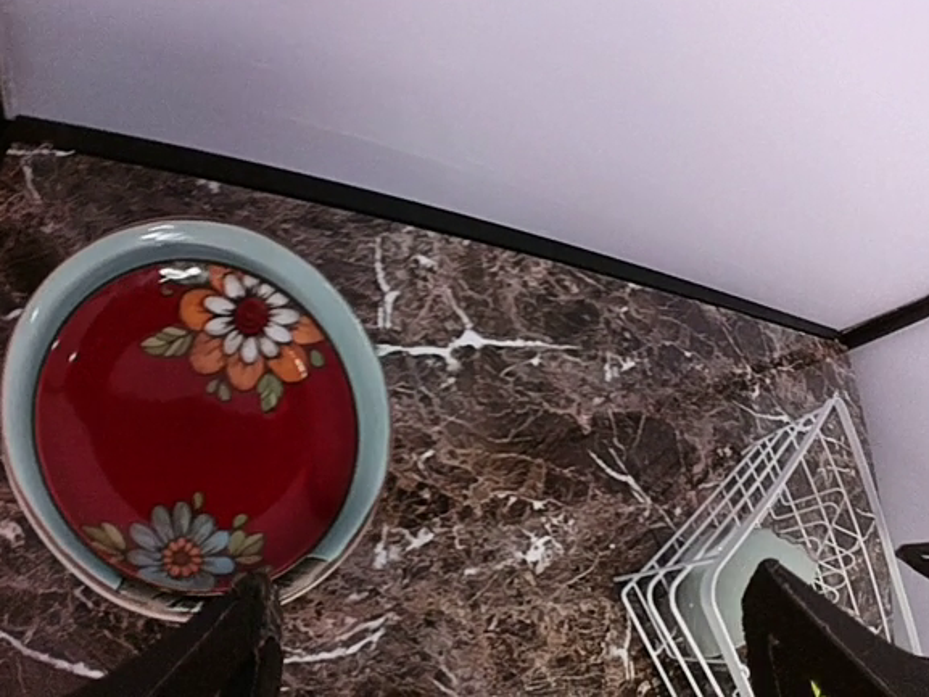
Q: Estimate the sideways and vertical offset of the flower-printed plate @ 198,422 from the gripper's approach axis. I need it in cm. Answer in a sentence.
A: The sideways and vertical offset from the gripper's axis to the flower-printed plate @ 198,422 is 14.6 cm to the left and 5.3 cm down.
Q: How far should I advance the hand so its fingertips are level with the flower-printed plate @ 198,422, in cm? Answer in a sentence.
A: In the gripper's forward direction, the gap from the tips to the flower-printed plate @ 198,422 measures 12.6 cm.
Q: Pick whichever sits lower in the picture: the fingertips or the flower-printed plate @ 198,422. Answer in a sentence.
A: The fingertips are lower in the picture.
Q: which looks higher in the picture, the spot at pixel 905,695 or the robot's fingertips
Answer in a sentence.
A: The robot's fingertips are higher in the picture.
